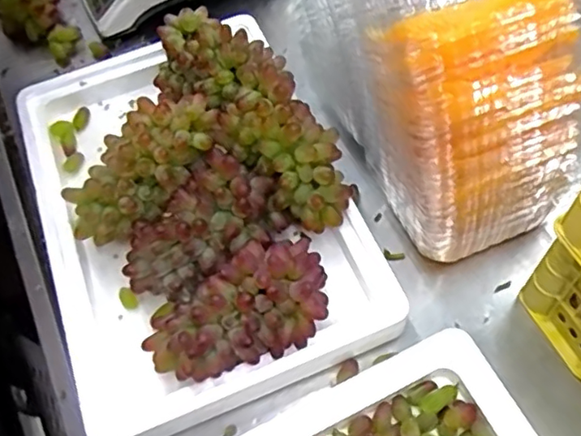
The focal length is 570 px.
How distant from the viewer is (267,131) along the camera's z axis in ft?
1.777

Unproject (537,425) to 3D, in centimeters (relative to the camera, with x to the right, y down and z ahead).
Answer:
(22.0, 18.5, 48.7)

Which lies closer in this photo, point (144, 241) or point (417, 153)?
point (417, 153)

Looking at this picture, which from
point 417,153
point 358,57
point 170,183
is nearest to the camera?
point 417,153

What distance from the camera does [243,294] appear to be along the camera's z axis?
0.470 metres

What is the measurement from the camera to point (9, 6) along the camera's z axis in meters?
0.793

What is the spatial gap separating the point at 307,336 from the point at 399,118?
0.201 m

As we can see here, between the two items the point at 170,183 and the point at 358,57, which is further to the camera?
the point at 170,183

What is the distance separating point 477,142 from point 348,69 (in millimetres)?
162

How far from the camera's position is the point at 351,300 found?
0.543 meters

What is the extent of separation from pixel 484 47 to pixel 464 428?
1.000ft

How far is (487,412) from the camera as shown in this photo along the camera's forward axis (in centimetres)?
46.5

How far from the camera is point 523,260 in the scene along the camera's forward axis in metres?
0.561

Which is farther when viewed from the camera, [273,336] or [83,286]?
[83,286]

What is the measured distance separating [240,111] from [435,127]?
0.682 ft

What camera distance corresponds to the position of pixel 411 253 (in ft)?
1.949

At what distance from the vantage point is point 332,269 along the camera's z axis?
578 millimetres

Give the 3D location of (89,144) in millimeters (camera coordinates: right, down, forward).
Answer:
(-245, -89, 724)

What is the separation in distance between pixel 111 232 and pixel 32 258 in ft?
0.370

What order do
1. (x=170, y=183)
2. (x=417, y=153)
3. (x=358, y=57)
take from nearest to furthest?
(x=417, y=153), (x=358, y=57), (x=170, y=183)

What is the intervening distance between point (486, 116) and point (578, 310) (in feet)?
0.618

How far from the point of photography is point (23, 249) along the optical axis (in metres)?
0.620

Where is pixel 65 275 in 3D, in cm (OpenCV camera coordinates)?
(-22.0, 5.8, 57.2)
